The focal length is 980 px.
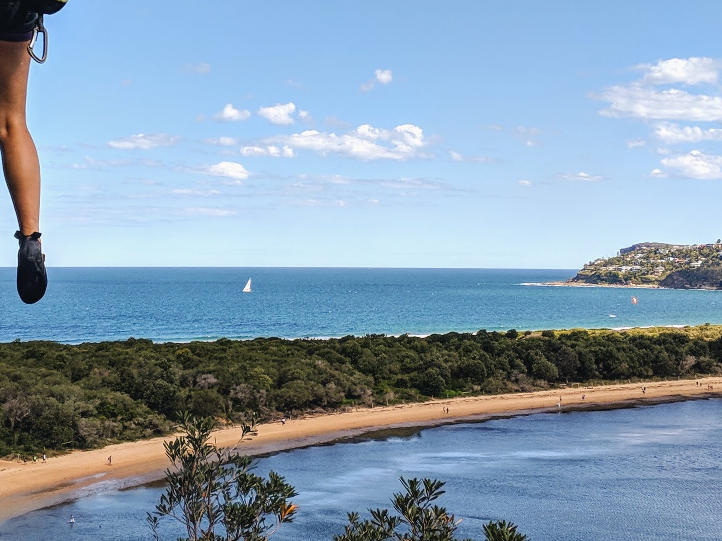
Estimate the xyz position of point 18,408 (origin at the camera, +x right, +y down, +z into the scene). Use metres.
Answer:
(-19.22, 7.65, 54.54)

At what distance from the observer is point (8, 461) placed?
4985 centimetres

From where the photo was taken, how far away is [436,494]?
1449cm

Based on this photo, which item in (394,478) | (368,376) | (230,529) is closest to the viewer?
(230,529)

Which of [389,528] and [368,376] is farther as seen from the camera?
[368,376]

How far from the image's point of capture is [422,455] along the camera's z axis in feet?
190

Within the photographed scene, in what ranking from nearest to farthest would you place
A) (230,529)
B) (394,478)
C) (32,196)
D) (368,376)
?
(32,196) < (230,529) < (394,478) < (368,376)

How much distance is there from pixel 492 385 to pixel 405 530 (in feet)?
146

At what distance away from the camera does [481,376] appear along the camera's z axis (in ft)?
260

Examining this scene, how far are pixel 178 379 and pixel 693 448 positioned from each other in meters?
32.1

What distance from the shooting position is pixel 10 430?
2101 inches

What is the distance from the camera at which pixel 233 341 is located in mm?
79462

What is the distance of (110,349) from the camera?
230 feet

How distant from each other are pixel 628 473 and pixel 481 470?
802 centimetres

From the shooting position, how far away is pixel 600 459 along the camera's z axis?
195 ft

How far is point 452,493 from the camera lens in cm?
4756

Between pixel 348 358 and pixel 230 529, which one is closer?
pixel 230 529

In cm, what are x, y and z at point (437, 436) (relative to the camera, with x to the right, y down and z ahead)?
(460, 1028, 6387)

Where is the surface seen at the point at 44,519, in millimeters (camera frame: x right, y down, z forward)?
(-13081, 10153, 40660)

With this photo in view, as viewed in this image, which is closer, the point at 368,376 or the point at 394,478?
the point at 394,478

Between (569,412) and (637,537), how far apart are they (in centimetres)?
3167

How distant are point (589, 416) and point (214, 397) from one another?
29526 millimetres

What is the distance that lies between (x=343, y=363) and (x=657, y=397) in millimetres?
26756
